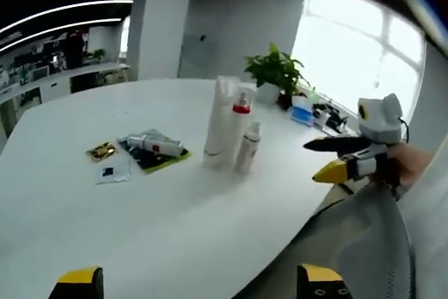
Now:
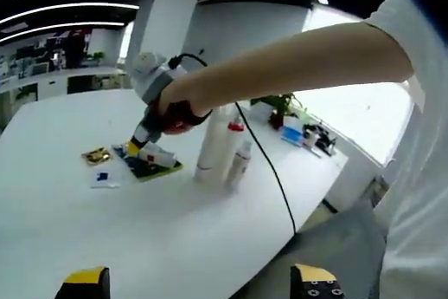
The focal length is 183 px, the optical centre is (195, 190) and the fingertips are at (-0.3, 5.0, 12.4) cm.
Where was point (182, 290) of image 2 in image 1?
[191, 285]
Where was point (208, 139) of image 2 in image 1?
[214, 124]
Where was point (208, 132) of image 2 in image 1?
[213, 116]
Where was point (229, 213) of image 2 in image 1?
[241, 199]
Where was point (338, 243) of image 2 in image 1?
[354, 232]
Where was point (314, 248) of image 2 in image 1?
[330, 235]
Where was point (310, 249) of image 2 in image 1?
[326, 236]
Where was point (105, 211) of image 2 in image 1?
[113, 206]
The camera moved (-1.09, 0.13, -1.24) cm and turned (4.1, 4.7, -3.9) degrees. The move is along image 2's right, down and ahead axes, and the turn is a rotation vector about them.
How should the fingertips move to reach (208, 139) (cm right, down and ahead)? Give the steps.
Same point in image 1: (214, 124)
Lens distortion: small
Corrected for the turn = (214, 124) rotated by (-4.1, -4.7, 3.9) degrees = (203, 140)
Shift in x = 203 - 208 = -5 px, too small to triangulate
Depth ≈ 33.4 cm
Right of the camera ≈ 2.6 cm
Down from the camera ≈ -9.5 cm
From the fingertips = (right, down, depth) - fingertips = (2.6, -9.5, 33.4) - (-0.3, 5.0, 12.4) = (2.9, -14.5, 21.0) cm
Is that point where the fingertips would close? no
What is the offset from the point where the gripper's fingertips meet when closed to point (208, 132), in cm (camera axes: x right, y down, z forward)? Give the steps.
Same point in image 1: (213, 116)
Lens distortion: small
Corrected for the turn = (213, 116) rotated by (-4.1, -4.7, 3.9) degrees = (202, 132)
Shift in x = 202 - 208 = -6 px, too small to triangulate
Depth ≈ 32.5 cm
Right of the camera ≈ 2.5 cm
Down from the camera ≈ -10.7 cm
From the fingertips = (right, down, depth) - fingertips = (2.5, -10.7, 32.5) - (-0.3, 5.0, 12.4) = (2.8, -15.7, 20.1) cm
Is that point where the fingertips would close? no
